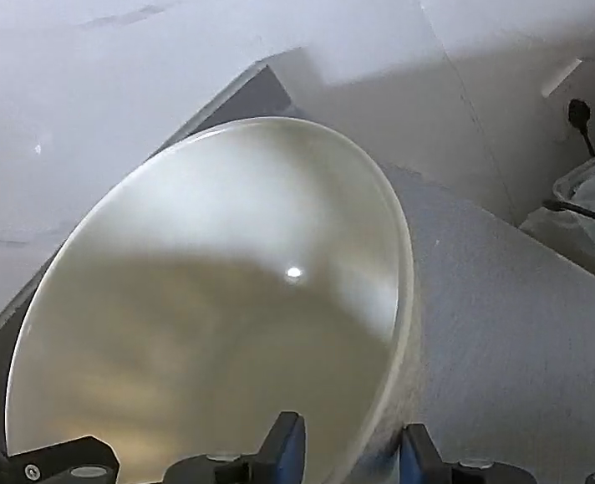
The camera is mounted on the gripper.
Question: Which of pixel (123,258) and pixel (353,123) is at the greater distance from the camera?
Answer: Pixel (353,123), it's more distant.

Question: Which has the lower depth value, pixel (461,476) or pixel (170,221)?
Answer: Pixel (461,476), by the look of it.

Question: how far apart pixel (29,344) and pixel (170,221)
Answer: That's roughly 0.069 m.

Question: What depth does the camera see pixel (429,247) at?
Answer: That's 0.374 m.

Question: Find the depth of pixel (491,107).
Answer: Estimated at 0.702 m.

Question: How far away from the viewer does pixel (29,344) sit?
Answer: Maybe 0.208 m.

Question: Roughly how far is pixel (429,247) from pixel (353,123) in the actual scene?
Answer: approx 0.272 m

